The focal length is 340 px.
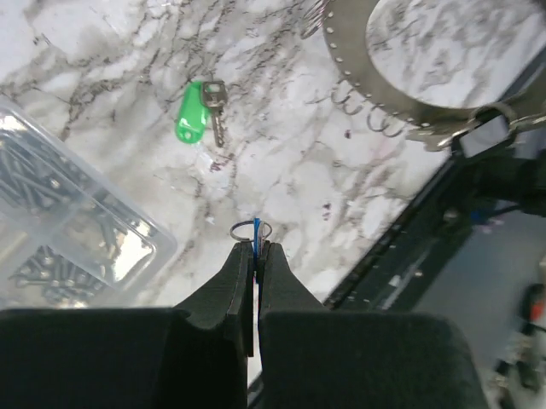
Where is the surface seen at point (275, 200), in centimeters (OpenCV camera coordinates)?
(0.0, -0.8, 32.5)

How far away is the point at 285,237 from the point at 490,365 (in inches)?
25.90

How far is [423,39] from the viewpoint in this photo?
385 millimetres

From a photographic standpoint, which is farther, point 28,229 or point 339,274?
point 339,274

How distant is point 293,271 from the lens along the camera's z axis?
357 mm

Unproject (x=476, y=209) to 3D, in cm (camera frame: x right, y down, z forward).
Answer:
(31.2, 0.1, 51.6)

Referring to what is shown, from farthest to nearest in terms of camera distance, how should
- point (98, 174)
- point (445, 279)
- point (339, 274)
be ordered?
point (445, 279) → point (339, 274) → point (98, 174)

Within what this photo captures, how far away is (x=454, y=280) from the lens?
0.543 metres

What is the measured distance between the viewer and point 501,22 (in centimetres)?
45.8

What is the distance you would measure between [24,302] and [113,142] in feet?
0.408

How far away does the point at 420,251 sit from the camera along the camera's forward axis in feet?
1.553

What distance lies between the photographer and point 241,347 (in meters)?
0.077

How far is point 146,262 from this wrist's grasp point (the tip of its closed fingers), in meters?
0.138

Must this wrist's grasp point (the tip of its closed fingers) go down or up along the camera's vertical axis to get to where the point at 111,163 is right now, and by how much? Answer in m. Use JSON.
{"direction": "up", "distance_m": 0.052}

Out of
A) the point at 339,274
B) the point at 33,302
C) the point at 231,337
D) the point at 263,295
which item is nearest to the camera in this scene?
the point at 231,337

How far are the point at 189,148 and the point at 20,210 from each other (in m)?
0.120

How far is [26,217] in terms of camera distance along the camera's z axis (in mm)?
207

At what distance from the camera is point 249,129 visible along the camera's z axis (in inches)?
11.54

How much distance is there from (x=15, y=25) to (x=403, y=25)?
0.350 m

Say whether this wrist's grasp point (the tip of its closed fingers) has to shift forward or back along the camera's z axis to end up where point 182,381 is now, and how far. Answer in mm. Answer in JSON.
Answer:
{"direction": "back", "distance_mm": 105}

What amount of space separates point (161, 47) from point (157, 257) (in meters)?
0.156

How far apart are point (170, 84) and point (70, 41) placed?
0.066m

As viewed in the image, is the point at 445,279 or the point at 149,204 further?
the point at 445,279

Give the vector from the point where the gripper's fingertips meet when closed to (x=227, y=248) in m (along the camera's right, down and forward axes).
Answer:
(-0.038, 0.018, 0.158)

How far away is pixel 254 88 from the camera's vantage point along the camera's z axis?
28.7 cm

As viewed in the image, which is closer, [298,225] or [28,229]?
[28,229]

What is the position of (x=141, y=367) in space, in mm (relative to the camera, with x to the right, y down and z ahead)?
(-13, 15, 32)
